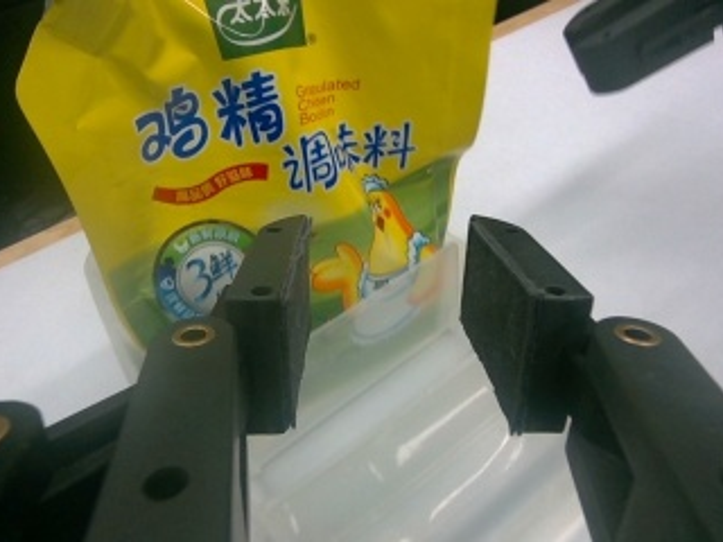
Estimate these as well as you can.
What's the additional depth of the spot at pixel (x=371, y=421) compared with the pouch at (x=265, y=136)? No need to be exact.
approx. 7 cm
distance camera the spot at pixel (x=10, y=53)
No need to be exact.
approx. 133 cm
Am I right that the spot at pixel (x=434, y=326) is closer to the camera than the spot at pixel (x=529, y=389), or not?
no
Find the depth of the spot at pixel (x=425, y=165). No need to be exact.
approx. 20 cm
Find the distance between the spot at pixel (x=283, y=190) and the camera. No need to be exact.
approx. 17 cm
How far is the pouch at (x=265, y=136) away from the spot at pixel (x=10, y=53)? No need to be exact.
approx. 160 cm
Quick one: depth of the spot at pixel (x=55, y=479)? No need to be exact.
approx. 6 cm
